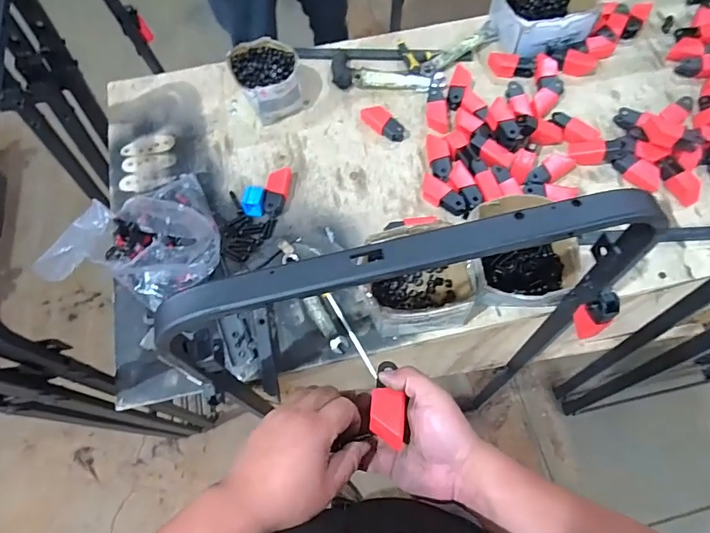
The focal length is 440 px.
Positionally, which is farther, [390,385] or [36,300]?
[36,300]

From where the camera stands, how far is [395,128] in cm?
80.3

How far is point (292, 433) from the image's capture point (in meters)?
0.39

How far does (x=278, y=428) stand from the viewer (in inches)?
15.45

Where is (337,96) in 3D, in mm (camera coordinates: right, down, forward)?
(-34, -330, 858)

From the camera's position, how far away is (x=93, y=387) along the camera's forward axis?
2.020ft

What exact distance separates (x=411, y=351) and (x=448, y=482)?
551 millimetres

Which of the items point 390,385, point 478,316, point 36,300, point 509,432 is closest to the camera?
point 390,385

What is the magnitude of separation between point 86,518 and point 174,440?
372 millimetres

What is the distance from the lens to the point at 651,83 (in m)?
0.89

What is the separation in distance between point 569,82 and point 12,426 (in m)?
1.84

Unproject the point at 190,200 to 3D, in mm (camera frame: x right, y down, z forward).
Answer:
(-270, -109, 727)

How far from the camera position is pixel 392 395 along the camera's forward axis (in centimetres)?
44.1

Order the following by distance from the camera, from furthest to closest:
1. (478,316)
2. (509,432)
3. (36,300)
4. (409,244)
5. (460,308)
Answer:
(36,300) → (509,432) → (478,316) → (460,308) → (409,244)

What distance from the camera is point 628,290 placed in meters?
0.69

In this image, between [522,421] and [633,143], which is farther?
[522,421]

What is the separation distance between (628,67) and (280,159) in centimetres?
75.7

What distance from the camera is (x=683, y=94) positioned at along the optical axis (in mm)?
873

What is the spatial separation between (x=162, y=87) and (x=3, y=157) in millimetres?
1375

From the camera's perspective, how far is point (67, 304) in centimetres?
156.1

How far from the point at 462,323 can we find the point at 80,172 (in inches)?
31.47

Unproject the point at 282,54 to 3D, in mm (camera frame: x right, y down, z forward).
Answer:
(-134, -391, 815)

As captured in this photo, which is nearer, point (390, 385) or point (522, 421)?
point (390, 385)
